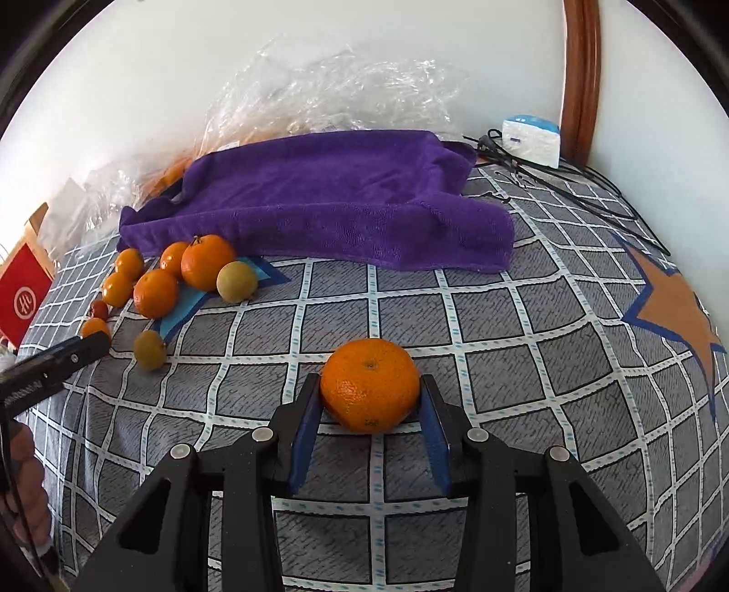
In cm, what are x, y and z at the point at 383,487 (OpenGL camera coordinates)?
(0.5, -6.9, -9.3)

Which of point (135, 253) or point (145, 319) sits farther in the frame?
point (135, 253)

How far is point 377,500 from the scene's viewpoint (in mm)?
89

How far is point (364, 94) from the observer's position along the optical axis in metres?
0.333

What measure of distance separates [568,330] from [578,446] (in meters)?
0.066

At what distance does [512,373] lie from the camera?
0.403 ft

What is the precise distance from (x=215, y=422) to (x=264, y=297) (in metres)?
0.088

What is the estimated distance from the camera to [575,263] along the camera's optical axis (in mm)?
165

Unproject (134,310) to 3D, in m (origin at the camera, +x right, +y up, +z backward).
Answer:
(-0.199, -0.001, -0.175)

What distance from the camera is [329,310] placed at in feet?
0.523

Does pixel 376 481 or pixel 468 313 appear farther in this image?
pixel 468 313

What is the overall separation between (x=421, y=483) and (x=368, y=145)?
34.1 cm

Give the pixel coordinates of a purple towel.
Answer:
(328, 201)

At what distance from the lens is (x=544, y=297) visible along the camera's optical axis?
0.480 feet

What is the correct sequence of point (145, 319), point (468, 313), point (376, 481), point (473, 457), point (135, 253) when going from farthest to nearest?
point (135, 253), point (145, 319), point (468, 313), point (376, 481), point (473, 457)

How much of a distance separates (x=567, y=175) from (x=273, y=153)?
1.387ft

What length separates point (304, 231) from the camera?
0.180 m

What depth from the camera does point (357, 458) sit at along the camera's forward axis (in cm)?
10.4

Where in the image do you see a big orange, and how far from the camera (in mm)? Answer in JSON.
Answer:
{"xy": [370, 385], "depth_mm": 100}
